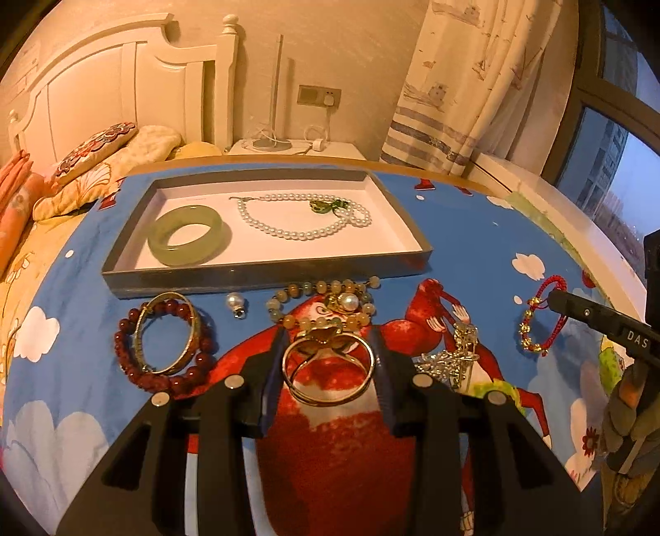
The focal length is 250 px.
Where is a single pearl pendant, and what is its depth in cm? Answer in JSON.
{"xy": [234, 303], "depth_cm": 17.8}
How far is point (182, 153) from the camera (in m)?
0.759
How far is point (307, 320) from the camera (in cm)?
17.8
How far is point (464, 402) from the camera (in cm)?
6.9
